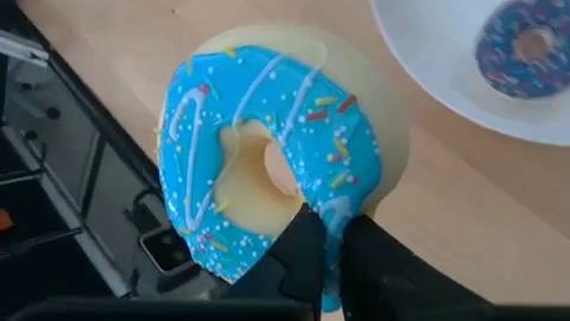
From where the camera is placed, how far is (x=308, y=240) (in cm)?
7.5

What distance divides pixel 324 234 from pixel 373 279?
2.1cm

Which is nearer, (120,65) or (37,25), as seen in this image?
(120,65)

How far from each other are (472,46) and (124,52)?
1.061ft

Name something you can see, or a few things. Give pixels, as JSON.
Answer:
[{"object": "light-blue iced donut", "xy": [271, 158]}]

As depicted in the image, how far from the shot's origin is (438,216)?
0.23 m

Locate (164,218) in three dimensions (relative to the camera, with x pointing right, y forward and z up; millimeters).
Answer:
(-115, 371, -55)

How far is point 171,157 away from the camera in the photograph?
115 mm

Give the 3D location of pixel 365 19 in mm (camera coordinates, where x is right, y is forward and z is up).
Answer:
(49, 229, 85)

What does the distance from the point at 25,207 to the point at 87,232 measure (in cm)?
44.8

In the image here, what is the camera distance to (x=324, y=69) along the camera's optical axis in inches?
3.53

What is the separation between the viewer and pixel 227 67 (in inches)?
3.88

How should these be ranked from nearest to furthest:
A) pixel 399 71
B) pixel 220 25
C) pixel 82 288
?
pixel 399 71
pixel 220 25
pixel 82 288

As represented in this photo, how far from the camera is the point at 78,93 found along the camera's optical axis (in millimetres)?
449

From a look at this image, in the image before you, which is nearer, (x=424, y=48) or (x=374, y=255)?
(x=374, y=255)

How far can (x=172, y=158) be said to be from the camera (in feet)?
0.38

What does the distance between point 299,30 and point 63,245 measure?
2606mm

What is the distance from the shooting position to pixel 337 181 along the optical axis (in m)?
0.09
